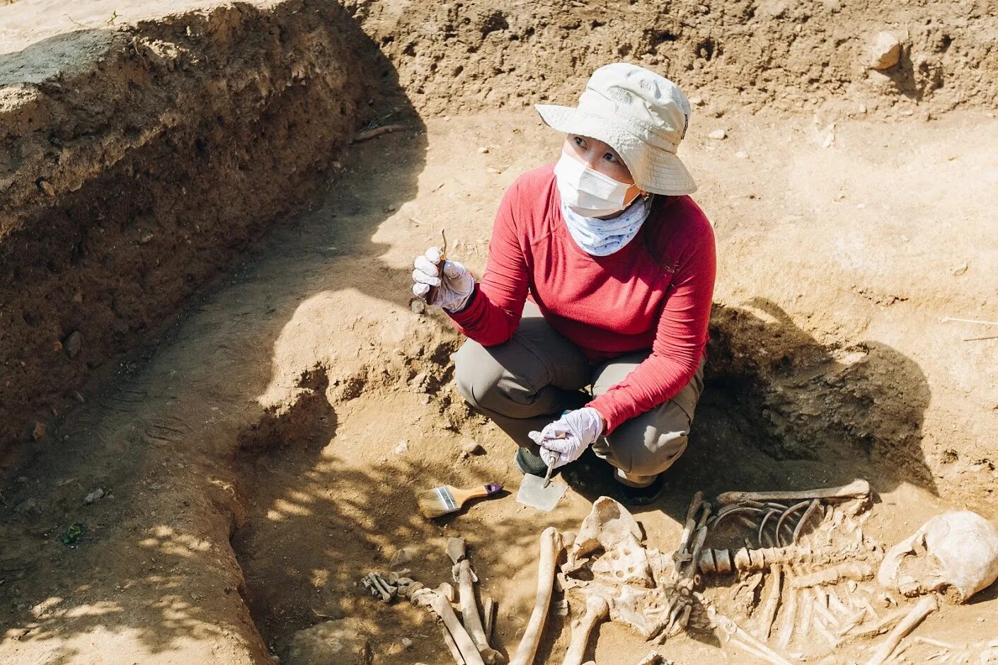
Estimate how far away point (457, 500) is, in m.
3.793
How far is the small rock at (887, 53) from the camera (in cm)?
482.4
